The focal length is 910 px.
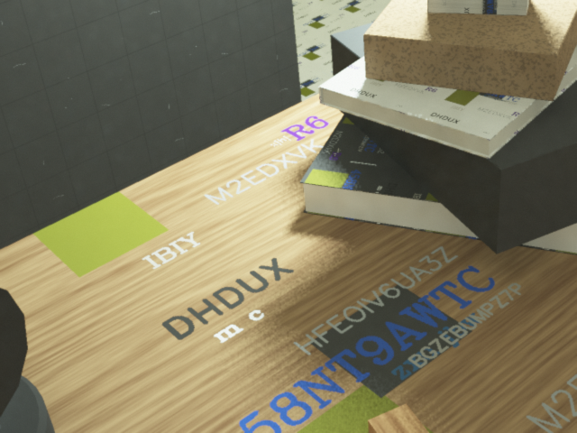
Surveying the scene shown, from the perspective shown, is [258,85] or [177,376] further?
[258,85]

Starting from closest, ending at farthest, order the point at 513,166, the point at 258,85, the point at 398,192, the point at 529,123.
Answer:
1. the point at 513,166
2. the point at 529,123
3. the point at 398,192
4. the point at 258,85

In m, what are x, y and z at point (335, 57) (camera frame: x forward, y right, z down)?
(0.815, 0.043, -0.143)

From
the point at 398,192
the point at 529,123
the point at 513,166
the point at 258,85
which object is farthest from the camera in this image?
the point at 258,85

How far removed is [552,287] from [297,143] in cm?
29.7

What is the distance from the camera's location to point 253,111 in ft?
4.017

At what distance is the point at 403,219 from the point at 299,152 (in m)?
0.153

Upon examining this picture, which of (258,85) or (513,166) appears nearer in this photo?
(513,166)

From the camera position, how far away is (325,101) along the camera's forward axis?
708mm

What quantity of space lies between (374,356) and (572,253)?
0.187 metres

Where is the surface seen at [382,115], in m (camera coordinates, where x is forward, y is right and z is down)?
(0.675, 0.070, -0.076)

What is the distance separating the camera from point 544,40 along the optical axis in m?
0.647

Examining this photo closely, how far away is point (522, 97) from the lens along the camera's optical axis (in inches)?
25.91

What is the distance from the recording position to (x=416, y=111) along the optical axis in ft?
2.154

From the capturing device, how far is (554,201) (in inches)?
25.81

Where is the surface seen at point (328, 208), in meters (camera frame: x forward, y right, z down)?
(0.767, 0.034, -0.006)

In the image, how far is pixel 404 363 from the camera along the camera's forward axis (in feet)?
2.048

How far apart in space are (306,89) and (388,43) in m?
1.846

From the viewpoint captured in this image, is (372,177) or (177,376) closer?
(177,376)

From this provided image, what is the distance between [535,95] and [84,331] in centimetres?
37.6

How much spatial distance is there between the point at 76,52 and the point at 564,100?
1.856ft

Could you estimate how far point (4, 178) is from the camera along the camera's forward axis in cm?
102.3

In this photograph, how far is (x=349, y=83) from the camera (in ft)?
2.297
